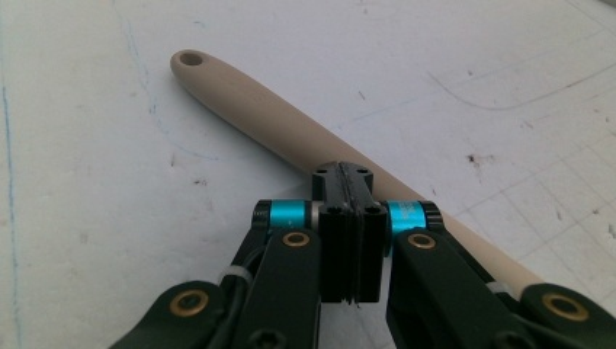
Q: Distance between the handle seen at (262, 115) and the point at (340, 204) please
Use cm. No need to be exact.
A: around 5 centimeters
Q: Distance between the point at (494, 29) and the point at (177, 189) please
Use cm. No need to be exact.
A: around 20 centimeters
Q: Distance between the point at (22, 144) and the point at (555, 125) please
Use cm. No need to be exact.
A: around 23 centimeters
